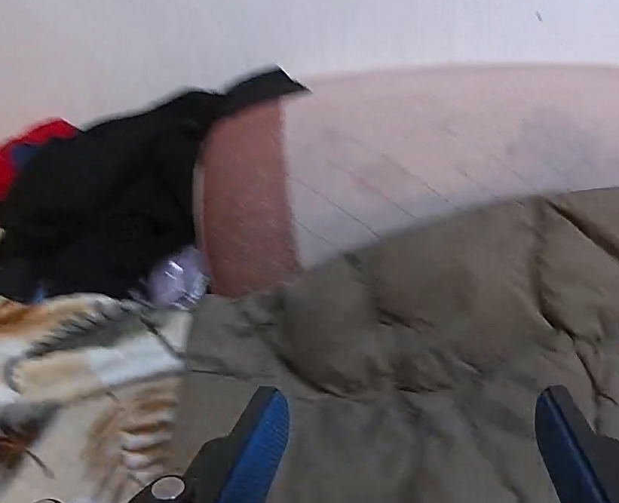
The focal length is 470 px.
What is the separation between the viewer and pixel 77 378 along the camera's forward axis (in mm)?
403

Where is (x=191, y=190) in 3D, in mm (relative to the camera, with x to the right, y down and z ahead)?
(-135, -68, 509)

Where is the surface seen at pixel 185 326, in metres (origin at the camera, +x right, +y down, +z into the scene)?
(-0.133, 0.076, 0.472)

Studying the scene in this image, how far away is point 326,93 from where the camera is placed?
54.1cm

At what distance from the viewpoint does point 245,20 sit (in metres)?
0.587

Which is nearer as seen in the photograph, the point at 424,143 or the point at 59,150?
the point at 424,143

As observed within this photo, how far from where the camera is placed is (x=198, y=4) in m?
0.570

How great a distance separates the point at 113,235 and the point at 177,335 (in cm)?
15.3

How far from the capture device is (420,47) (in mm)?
615

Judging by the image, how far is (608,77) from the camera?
22.02 inches

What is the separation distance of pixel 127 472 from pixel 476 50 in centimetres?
68.5

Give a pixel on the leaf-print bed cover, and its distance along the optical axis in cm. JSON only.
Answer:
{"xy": [40, 447], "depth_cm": 36.1}

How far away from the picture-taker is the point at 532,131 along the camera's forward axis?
0.447m

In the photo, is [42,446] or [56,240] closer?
[42,446]

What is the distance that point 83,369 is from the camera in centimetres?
41.0

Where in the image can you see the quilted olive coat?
(492, 372)

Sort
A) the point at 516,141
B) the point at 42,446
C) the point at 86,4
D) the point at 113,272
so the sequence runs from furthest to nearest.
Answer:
the point at 86,4 → the point at 113,272 → the point at 516,141 → the point at 42,446

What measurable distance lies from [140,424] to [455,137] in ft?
1.346

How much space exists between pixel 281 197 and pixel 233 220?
0.057m
